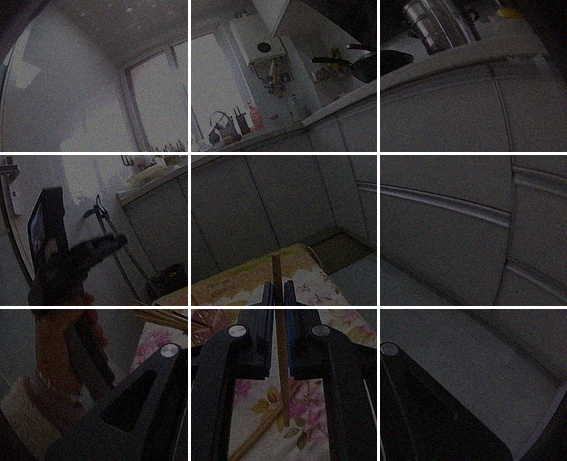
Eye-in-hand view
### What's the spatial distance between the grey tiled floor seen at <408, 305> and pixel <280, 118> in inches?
They're about 63.6 in apart.

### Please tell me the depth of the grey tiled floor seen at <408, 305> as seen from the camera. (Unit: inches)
Approximately 27.7 in.

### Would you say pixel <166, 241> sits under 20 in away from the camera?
No

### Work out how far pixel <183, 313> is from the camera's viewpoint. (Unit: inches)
About 23.5 in from the camera.

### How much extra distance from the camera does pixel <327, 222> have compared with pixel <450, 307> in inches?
Pixel <327, 222> sits 32.9 in further back.

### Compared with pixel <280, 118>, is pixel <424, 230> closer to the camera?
Yes

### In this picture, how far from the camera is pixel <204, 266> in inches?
Roughly 51.4 in.

